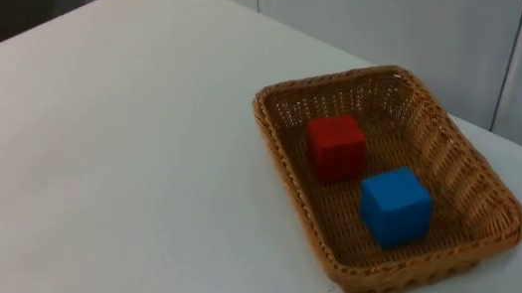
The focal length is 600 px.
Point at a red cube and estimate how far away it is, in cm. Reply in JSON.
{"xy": [336, 149], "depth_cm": 61.7}
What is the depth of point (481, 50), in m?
0.71
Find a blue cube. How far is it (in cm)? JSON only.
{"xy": [396, 206], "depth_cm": 55.3}
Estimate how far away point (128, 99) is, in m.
0.77
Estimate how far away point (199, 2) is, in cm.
95.2
